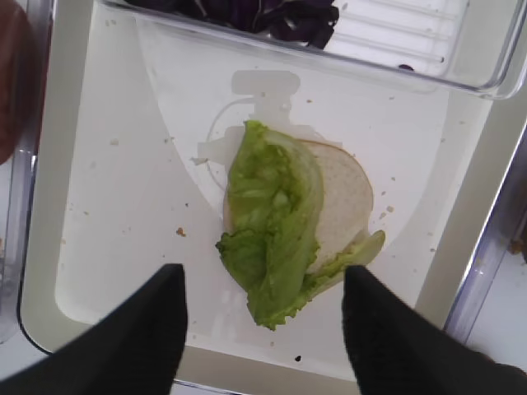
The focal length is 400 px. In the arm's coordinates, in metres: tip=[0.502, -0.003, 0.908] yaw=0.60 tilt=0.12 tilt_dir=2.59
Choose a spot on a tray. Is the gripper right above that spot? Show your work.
Tray: pixel (101, 236)
Where the gripper would land: (273, 197)
Gap right in the picture ≈ -0.108 m
Gap up in the picture ≈ -0.036 m
Picture right, in the arm's axes = (cos(yaw), sin(yaw)) = (cos(0.60), sin(0.60)) = (0.825, 0.565)
Picture up, in the arm's axes = (-sin(yaw), cos(yaw)) = (-0.565, 0.825)
Move = gap right × picture right + gap up × picture up = -0.108 × (0.825, 0.565) + (-0.036) × (-0.565, 0.825) = (-0.069, -0.091) m
New position = tip + move = (0.502, -0.003) + (-0.069, -0.091) = (0.433, -0.094) m
Length of the move = √((-0.069)² + (-0.091)²) = 0.114 m
Lined up (within 0.02 m)? 0.114 ≥ 0.02, so no
